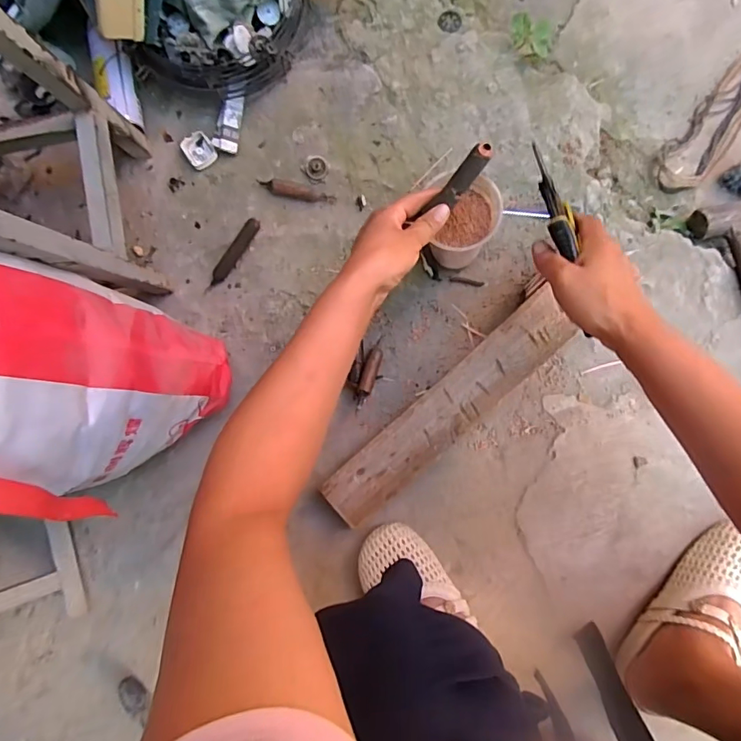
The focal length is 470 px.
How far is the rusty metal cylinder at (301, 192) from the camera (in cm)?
64.0
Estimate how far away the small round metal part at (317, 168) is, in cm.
64.3
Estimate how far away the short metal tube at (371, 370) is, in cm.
62.7
